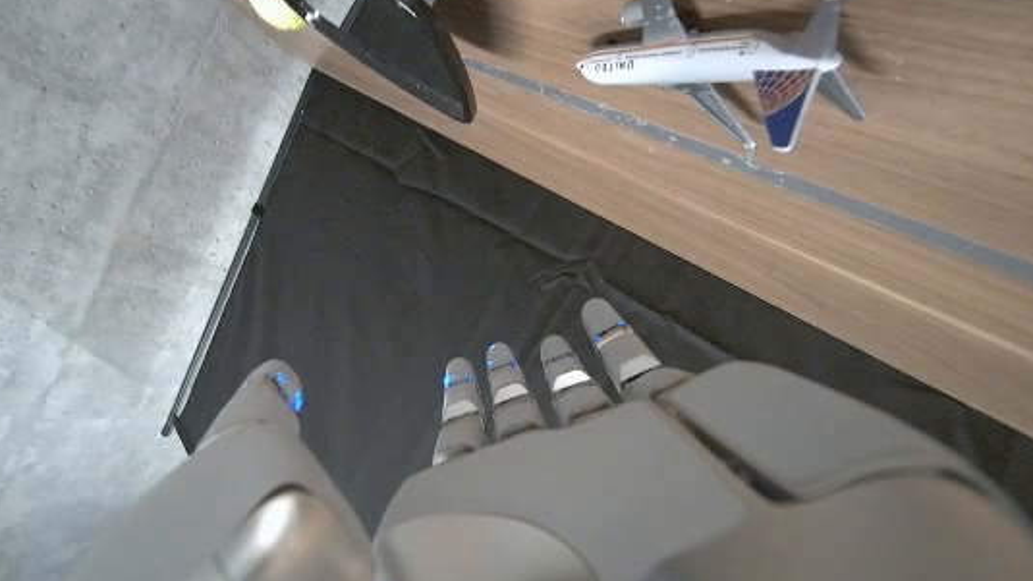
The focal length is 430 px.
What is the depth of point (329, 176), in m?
0.914
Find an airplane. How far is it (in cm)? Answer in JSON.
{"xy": [717, 62], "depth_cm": 17.9}
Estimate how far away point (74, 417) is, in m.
1.038
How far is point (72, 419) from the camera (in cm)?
103.7
